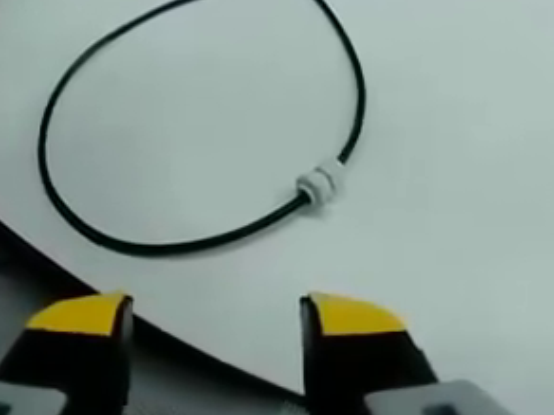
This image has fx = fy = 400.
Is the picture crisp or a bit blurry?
The picture is a bit blurry, with soft edges and little fine detail.
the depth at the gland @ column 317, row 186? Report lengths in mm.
251
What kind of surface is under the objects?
a plain, pale flat surface
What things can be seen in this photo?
A looped black cable, a pale fitting on the cable, and two black gripper fingers with yellow tips are in view.
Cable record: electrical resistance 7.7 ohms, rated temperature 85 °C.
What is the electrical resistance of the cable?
The cable's electrical resistance is 7.7 ohms.
